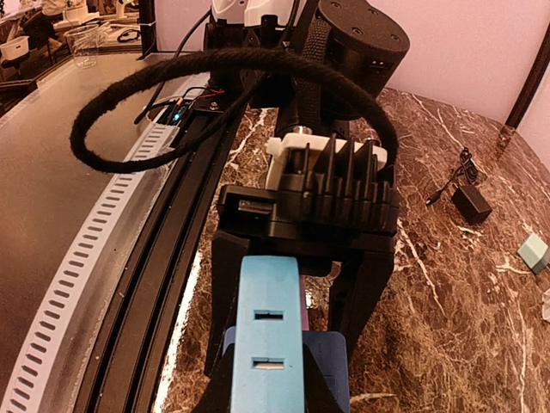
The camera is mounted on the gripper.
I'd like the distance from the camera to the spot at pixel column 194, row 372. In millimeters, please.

about 191 mm

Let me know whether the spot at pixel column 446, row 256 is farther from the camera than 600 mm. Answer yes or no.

no

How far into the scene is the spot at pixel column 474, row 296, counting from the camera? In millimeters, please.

about 249 mm

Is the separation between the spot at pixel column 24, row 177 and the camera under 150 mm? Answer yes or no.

no

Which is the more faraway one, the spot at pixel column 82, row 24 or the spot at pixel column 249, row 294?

the spot at pixel column 82, row 24

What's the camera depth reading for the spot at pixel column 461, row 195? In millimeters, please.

about 329 mm

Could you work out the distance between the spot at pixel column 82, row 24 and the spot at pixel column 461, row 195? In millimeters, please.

about 1321 mm

